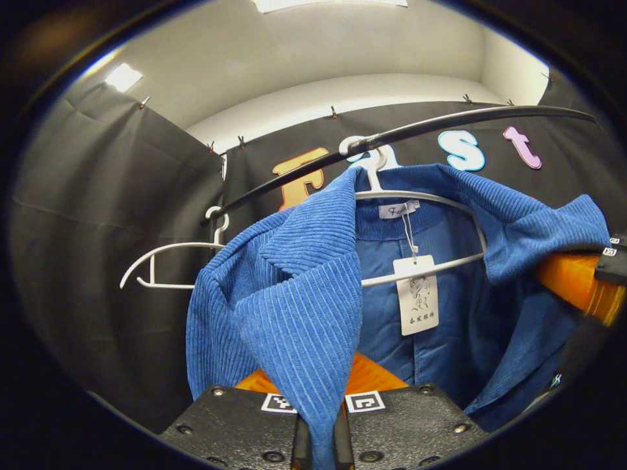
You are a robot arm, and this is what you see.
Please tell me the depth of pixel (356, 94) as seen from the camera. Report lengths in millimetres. About 1482mm.
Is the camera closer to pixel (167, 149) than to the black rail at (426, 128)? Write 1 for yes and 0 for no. 0
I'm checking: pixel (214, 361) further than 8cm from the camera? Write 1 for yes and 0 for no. 1
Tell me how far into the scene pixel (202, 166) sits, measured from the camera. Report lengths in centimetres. About 88.1cm.
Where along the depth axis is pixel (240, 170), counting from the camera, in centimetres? About 97.4cm.
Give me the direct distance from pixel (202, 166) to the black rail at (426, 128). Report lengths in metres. About 1.009m.
